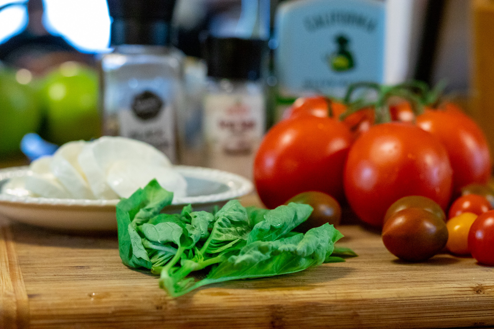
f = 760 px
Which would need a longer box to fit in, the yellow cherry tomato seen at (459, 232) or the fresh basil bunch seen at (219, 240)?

the fresh basil bunch

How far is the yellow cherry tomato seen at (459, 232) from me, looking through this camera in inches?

16.1 inches

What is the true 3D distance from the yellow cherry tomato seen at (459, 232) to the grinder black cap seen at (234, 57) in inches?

10.0 inches

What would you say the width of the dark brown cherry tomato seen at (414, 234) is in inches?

1.3 inches

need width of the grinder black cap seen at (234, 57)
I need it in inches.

1.8 inches

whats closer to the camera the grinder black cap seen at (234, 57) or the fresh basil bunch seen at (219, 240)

the fresh basil bunch

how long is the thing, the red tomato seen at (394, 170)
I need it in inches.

2.5 inches

